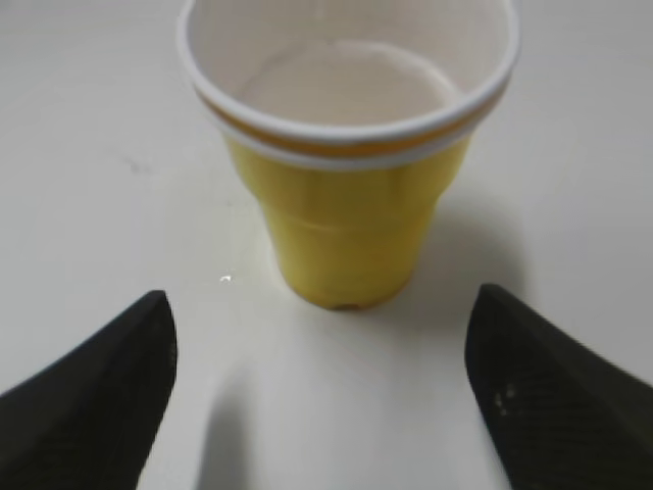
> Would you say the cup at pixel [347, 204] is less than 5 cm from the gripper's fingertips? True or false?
True.
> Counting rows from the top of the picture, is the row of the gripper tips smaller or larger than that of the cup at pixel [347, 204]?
Larger.
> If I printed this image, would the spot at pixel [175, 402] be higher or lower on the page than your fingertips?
Lower.
